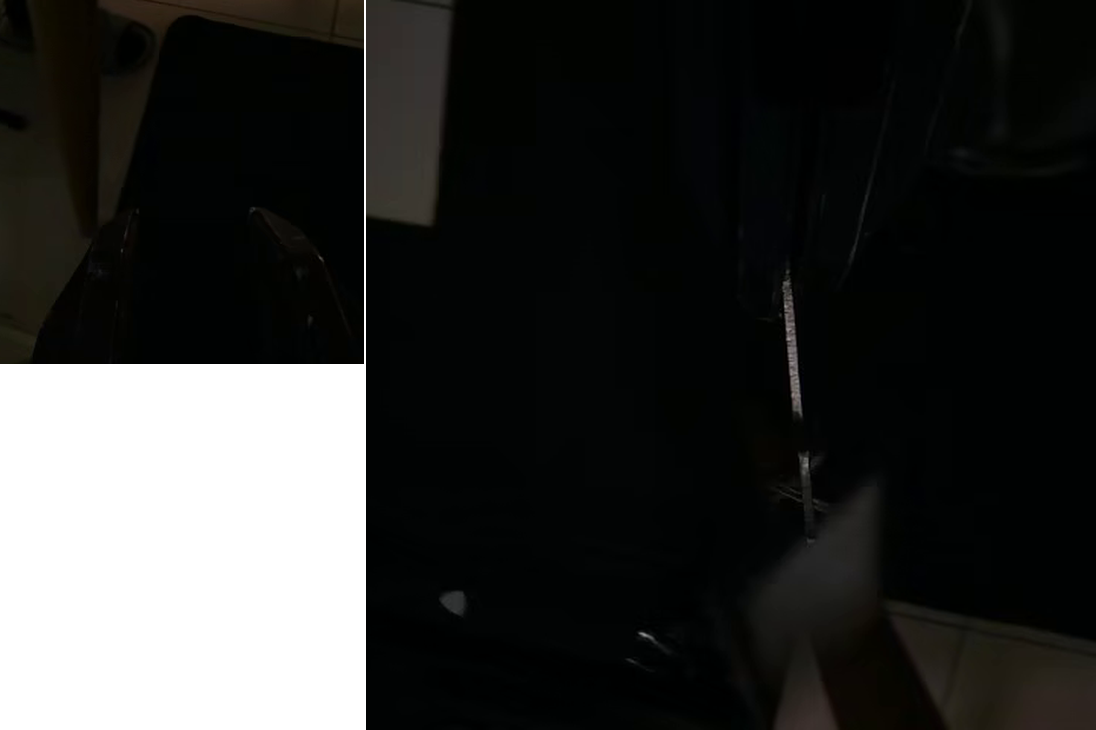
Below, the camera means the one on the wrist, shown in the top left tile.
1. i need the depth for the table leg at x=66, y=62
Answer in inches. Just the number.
13.8
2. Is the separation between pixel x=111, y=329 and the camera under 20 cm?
Yes
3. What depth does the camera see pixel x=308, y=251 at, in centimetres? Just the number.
8.7
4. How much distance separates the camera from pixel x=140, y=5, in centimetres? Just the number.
87.0
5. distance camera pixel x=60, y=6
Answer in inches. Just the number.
11.6
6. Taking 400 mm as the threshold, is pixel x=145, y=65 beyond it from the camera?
Yes
